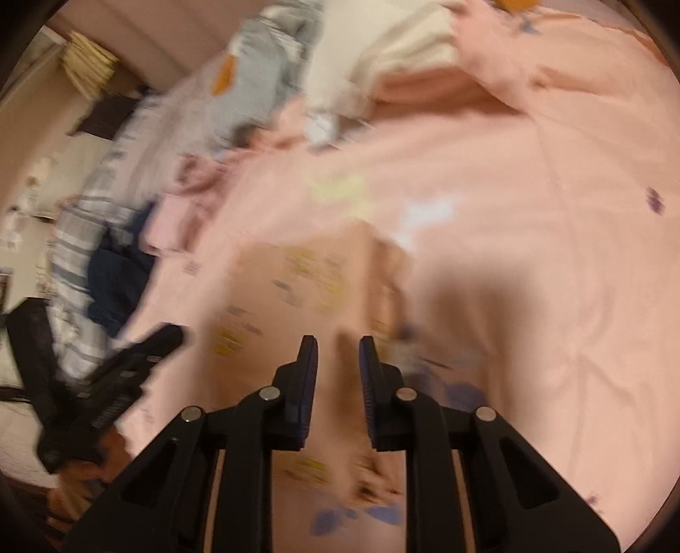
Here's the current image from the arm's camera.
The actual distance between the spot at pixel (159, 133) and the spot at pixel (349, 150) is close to 71.2 cm.
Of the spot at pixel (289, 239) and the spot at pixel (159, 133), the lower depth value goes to the spot at pixel (289, 239).
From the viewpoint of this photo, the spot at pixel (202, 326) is 28.7 cm away.
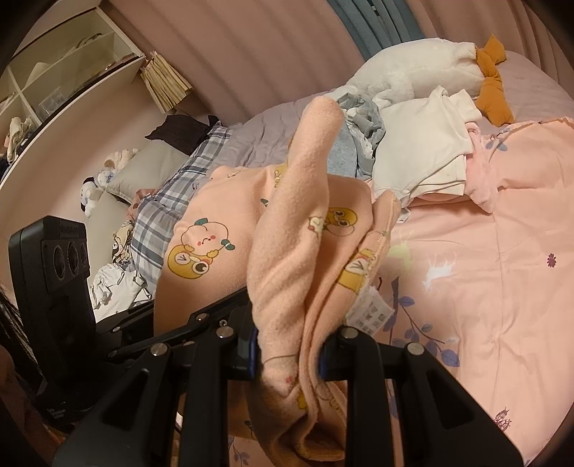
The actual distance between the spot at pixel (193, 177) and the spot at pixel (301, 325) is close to 99.0 cm.
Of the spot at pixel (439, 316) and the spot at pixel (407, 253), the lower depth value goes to the spot at pixel (439, 316).
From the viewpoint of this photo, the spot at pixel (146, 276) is 66.0 cm away.
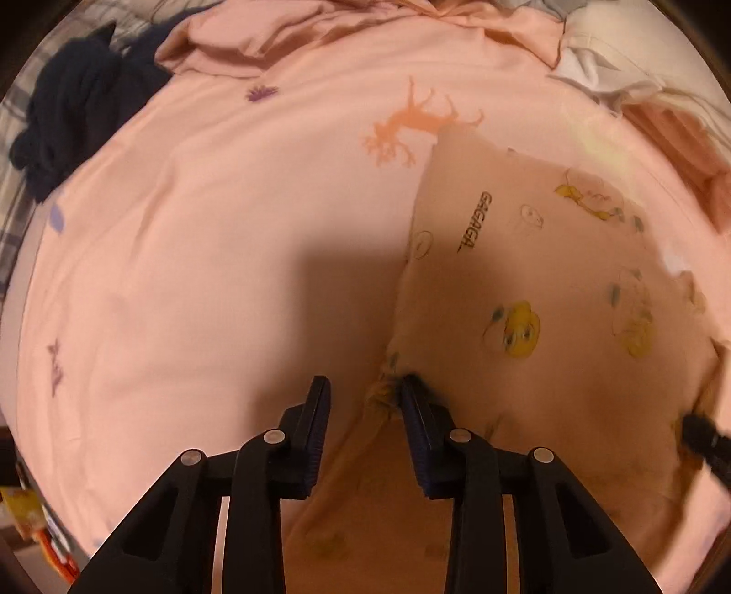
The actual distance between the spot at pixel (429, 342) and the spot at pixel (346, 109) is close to 14.9 cm.
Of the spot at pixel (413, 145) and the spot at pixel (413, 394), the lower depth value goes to the spot at pixel (413, 394).
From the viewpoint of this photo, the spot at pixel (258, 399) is 11.7 cm away.
